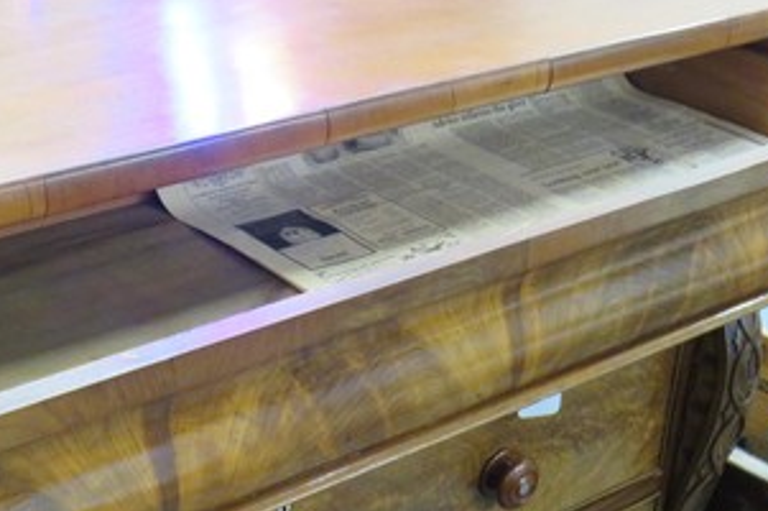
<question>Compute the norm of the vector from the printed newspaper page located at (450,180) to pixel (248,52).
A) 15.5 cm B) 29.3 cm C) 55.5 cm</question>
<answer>B</answer>
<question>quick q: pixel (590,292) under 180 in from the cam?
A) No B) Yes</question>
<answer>B</answer>
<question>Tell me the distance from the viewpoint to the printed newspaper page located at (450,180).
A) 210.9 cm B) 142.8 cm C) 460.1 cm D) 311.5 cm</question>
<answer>A</answer>
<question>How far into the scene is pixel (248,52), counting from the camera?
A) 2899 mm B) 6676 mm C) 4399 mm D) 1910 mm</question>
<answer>D</answer>
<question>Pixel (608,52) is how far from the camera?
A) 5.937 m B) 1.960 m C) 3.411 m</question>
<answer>B</answer>
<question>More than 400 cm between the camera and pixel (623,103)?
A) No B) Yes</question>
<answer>A</answer>
